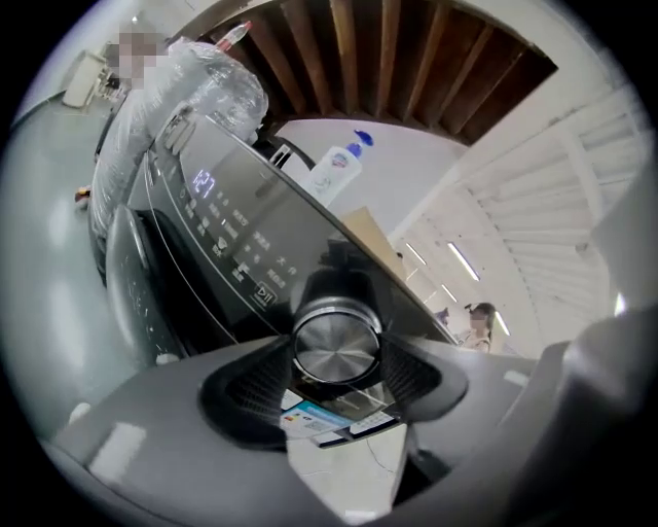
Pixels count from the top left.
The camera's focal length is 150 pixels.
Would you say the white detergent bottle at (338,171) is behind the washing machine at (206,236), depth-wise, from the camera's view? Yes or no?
Yes
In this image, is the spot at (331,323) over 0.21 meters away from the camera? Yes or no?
No
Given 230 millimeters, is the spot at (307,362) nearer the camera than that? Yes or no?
Yes
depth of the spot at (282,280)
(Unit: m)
0.108 meters, roughly.
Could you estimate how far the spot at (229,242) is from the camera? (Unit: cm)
10.8 centimeters, roughly.
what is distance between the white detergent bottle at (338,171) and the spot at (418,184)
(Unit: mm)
My estimate is 1601 millimeters.
